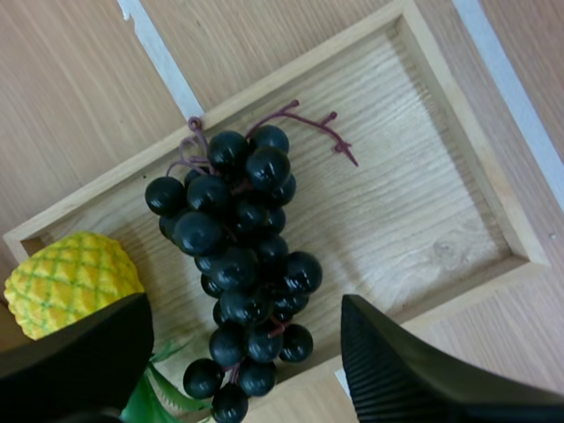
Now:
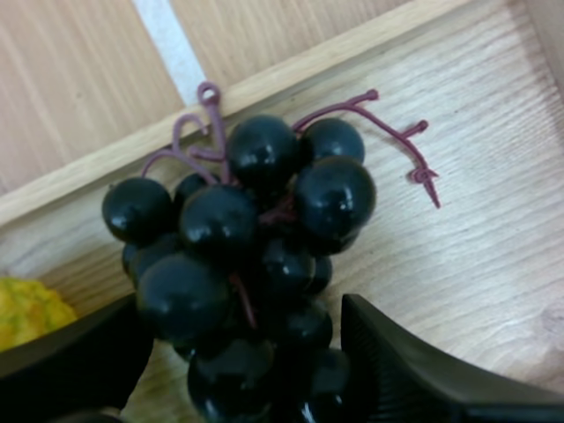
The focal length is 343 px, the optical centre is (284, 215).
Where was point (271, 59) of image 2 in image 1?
[239, 87]
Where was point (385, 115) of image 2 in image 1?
[313, 117]
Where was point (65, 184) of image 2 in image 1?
[118, 176]
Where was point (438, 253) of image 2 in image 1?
[357, 207]
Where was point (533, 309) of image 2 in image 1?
[427, 242]
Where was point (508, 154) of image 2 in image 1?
[399, 137]
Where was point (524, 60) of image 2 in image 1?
[403, 73]
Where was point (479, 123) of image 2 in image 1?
[377, 118]
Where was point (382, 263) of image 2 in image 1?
[319, 215]
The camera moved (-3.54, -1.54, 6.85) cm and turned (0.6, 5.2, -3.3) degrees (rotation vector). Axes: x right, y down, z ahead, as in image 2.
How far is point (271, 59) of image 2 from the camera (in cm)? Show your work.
In image 1: (239, 87)
Lens distortion: small
Corrected for the turn = (239, 87) rotated by (-0.6, -5.2, 3.3) degrees = (215, 86)
Parallax in x = 215 - 271 = -56 px
Pixels from centre = 215 - 284 = -69 px
Depth = (focal length * move right - pixels from centre * move ahead) / parallax = (343 * (-3.54) - (-69) * 6.85) / (-56) = (-1214.22 - (-472.65)) / (-56) = -741.57 / (-56) = 13.2 cm
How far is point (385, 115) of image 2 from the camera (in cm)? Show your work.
In image 1: (313, 117)
Lens distortion: small
Corrected for the turn = (313, 117) rotated by (-0.6, -5.2, 3.3) degrees = (287, 122)
Parallax in x = 287 - 385 = -98 px
Pixels from centre = 287 - 284 = 3 px
Depth = (focal length * move right - pixels from centre * move ahead) / parallax = (343 * (-3.54) - 3 * 6.85) / (-98) = (-1214.22 - 20.55) / (-98) = -1234.77 / (-98) = 12.6 cm
